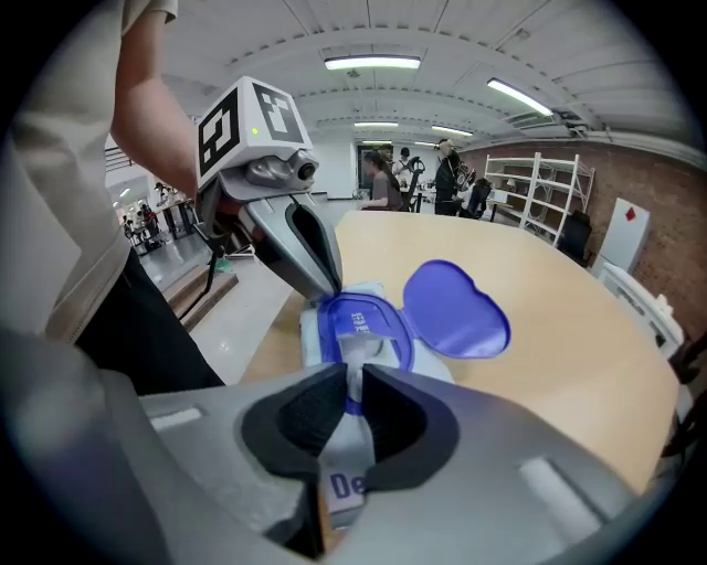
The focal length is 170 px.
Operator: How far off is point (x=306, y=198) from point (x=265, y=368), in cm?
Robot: Around 19.2 centimetres.
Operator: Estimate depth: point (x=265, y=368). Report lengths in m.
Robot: Around 0.159 metres.
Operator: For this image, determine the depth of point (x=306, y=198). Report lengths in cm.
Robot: Around 16.2 centimetres.
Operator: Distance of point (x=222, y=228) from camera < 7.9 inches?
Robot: Yes.
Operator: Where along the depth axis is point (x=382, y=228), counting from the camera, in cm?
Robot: Around 54.8 centimetres.
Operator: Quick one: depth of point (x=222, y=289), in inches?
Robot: Around 58.5 inches.
